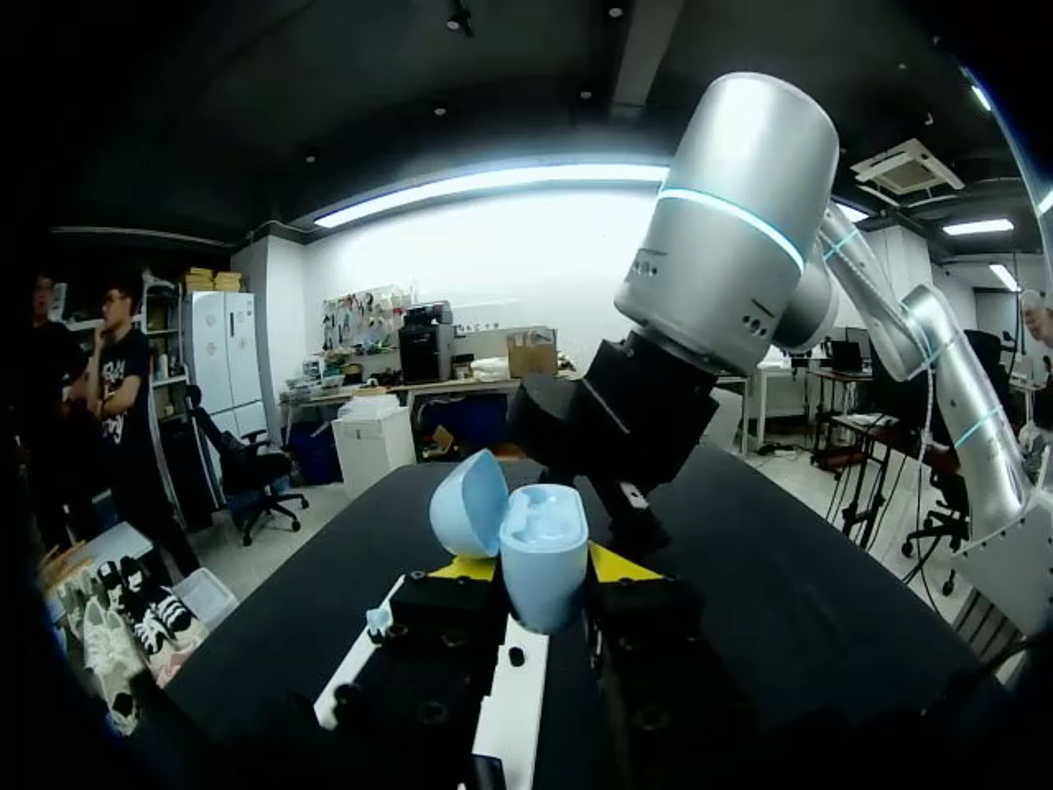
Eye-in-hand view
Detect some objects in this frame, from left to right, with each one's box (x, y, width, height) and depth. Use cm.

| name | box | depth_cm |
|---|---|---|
| blue bin | [288, 421, 54, 65] | 248.9 |
| white cabinet | [332, 407, 84, 92] | 202.5 |
| black coffee machine | [398, 301, 56, 82] | 255.4 |
| cardboard box | [507, 329, 51, 50] | 242.2 |

